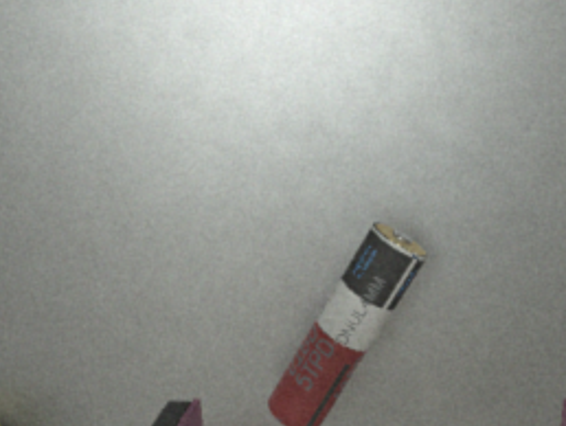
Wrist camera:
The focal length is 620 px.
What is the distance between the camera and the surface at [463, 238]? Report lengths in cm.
approx. 17.9cm
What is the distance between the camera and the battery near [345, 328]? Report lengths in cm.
approx. 17.2cm
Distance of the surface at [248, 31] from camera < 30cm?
yes
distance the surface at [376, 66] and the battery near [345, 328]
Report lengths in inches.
approx. 2.9in
